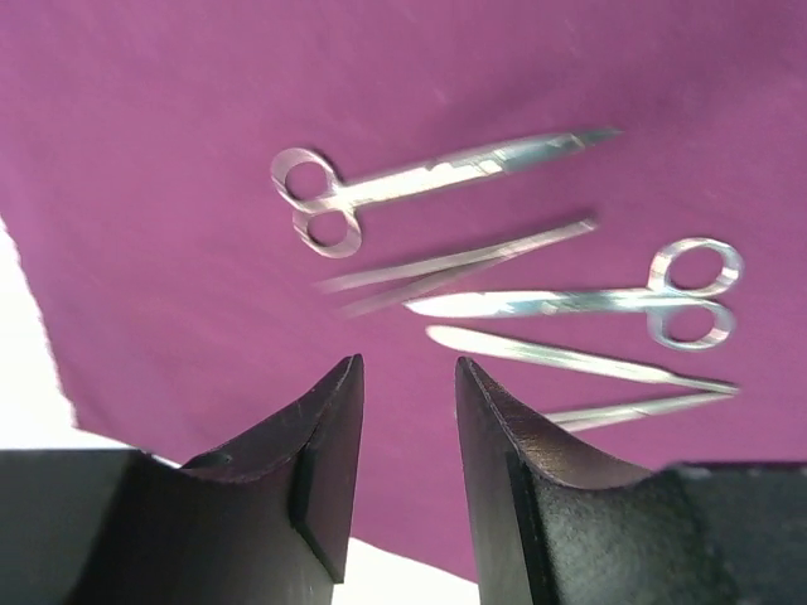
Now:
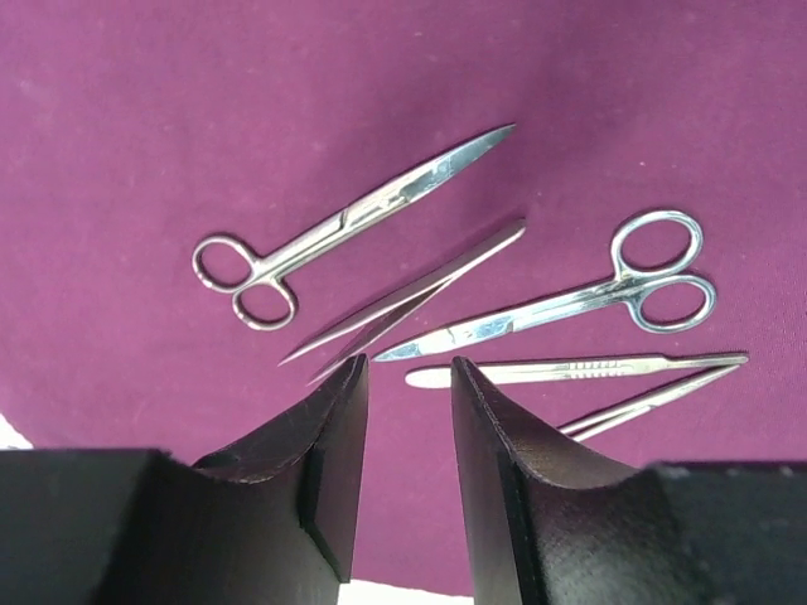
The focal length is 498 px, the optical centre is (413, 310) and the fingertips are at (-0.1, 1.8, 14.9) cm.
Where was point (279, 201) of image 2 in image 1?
[384, 134]
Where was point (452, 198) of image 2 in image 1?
[538, 180]
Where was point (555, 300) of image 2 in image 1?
[591, 295]
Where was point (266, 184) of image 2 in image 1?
[378, 116]
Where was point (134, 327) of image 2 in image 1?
[193, 218]
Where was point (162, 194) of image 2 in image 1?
[275, 99]
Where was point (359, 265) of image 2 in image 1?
[434, 216]
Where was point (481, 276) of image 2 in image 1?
[537, 256]
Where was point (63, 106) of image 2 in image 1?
out of view
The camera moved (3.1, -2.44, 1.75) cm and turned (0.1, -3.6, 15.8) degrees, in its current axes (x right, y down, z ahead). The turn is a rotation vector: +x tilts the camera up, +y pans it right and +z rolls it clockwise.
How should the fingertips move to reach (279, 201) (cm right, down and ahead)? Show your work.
Same point in image 1: (384, 134)
Lens distortion: small
With the camera's turn undone = (384, 134) rotated by (-0.1, 3.6, -15.8) degrees = (369, 146)
Shift in x = 369 - 279 = 90 px
Pixels from centre = 369 - 413 = -44 px
Depth = (focal length * move right - pixels from centre * move ahead) / shift = (498 * 3.1 - (-44) * 1.75) / 90 = (1543.8 - (-77)) / 90 = 1620.8 / 90 = 18.0 cm
Right of the camera = (x - centre x) * depth / focal length = (279 - 413) * 18.0 / 498 = -4.8 cm
Down from the camera = (y - centre y) * depth / focal length = (201 - 310) * 18.0 / 498 = -3.9 cm
From the fingertips = (right, down, depth) - fingertips = (-4.8, -3.9, 18.0) - (-0.1, 1.8, 14.9) = (-4.7, -5.7, 3.1) cm
Between the fingers? no
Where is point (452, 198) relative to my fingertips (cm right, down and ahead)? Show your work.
Same point in image 1: (538, 180)
Lens distortion: small
With the camera's turn undone = (538, 180) rotated by (-0.1, 3.6, -15.8) degrees = (530, 145)
Shift in x = 530 - 452 = 78 px
Pixels from centre = 530 - 413 = 117 px
Depth = (focal length * move right - pixels from centre * move ahead) / shift = (498 * 3.1 - 117 * 1.75) / 78 = (1543.8 - 204.75) / 78 = 1339.05 / 78 = 17.2 cm
Right of the camera = (x - centre x) * depth / focal length = (452 - 413) * 17.2 / 498 = 1.3 cm
Down from the camera = (y - centre y) * depth / focal length = (198 - 310) * 17.2 / 498 = -3.9 cm
From the fingertips = (right, down, depth) - fingertips = (1.3, -3.9, 17.2) - (-0.1, 1.8, 14.9) = (1.4, -5.7, 2.3) cm
Between the fingers? no
